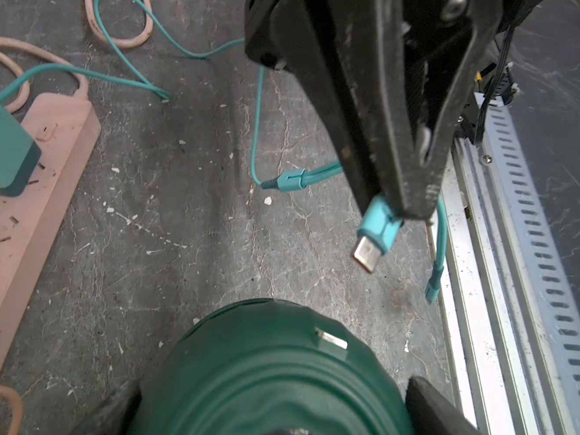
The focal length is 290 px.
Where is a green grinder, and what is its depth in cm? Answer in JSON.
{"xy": [272, 421], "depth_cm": 6.6}
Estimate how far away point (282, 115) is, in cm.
30.4
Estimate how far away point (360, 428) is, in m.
0.071
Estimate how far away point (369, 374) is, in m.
0.077
